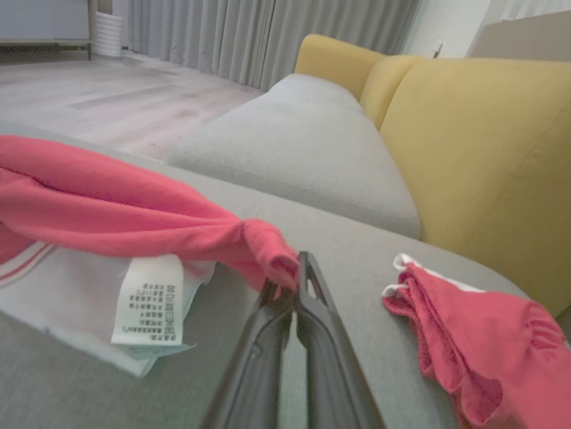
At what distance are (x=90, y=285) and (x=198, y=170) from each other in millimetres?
400

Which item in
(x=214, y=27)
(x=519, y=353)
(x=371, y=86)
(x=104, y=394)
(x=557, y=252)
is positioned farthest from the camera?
(x=214, y=27)

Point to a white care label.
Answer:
[148,301]

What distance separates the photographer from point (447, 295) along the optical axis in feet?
0.787

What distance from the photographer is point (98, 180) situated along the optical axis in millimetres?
206

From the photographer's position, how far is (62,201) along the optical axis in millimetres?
186

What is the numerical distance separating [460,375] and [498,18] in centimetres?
180.8

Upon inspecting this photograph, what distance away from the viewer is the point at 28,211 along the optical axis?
0.191m

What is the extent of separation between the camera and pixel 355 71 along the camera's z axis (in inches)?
100.26

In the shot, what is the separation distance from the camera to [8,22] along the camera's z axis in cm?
184.3

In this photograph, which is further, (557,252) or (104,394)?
(557,252)

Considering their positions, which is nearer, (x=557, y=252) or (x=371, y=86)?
(x=557, y=252)

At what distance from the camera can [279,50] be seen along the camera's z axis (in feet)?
11.077

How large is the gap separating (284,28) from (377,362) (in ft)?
12.208

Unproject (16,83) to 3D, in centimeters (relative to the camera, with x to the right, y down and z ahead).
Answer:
(-152.3, -74.0, 167.1)

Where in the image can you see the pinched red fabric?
(267,249)

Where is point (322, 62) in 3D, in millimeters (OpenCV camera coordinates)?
(321, -1309, 2617)

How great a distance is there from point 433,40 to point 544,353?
2.464 meters

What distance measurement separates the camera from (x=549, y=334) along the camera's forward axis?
23.5cm
